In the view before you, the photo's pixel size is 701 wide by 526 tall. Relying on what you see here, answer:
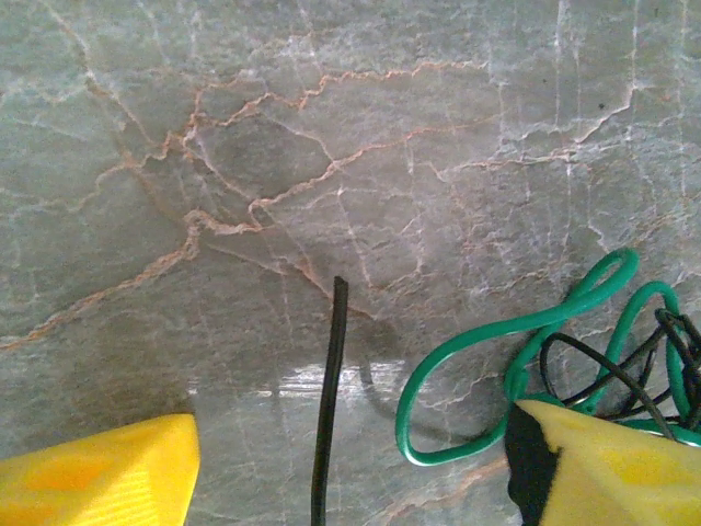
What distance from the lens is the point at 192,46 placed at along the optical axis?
74mm

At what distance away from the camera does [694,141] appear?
11.4 centimetres

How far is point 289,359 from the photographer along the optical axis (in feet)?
0.317

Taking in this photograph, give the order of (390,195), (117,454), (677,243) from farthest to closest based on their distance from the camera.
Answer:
(677,243) → (390,195) → (117,454)

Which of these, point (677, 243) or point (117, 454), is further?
point (677, 243)

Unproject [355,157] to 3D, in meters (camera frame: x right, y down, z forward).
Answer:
(0.002, -0.022, 0.088)

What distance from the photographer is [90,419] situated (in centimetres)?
8.7

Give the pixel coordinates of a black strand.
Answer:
(329, 404)

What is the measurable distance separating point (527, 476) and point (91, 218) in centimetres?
9.6

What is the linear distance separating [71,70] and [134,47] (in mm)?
11

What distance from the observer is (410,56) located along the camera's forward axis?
8.6cm

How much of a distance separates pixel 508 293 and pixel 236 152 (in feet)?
0.242

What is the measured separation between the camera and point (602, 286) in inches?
4.27

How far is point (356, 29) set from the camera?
0.267 ft

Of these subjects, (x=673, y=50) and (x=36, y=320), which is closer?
(x=36, y=320)

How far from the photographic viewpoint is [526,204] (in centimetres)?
10.3

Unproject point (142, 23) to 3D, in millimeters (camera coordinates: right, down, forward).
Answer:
(-34, -40, 71)
